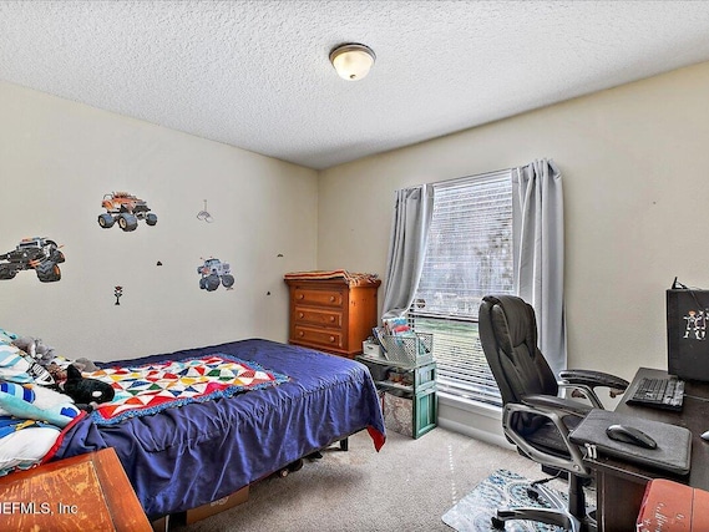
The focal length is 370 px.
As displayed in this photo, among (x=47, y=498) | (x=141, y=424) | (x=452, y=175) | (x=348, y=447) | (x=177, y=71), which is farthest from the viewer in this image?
(x=452, y=175)

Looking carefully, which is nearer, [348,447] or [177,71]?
[177,71]

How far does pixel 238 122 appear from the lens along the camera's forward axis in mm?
2909

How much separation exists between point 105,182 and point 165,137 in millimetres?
618

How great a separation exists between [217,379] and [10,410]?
96 centimetres

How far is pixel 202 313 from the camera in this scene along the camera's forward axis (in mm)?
3226

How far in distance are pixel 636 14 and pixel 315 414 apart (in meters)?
2.57

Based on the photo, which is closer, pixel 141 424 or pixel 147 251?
pixel 141 424

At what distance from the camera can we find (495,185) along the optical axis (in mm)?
2978

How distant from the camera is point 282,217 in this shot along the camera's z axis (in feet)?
12.8

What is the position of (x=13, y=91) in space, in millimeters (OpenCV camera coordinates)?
(-2192, -1119, 2253)

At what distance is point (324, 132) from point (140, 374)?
7.54 feet

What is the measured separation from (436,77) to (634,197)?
1.43 m

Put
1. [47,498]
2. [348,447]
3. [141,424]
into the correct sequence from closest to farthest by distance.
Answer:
[47,498] < [141,424] < [348,447]

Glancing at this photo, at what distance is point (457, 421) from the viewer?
3.07m

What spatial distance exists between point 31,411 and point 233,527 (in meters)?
1.14

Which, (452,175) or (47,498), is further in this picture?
(452,175)

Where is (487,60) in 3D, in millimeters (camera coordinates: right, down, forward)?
(743, -1153, 2088)

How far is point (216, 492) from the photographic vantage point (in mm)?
1670

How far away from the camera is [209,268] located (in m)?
3.28

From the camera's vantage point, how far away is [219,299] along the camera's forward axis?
3.35 meters

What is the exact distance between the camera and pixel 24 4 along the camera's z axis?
5.24 ft

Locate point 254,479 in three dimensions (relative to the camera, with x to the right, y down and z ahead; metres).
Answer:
(-0.50, 1.06, 1.80)
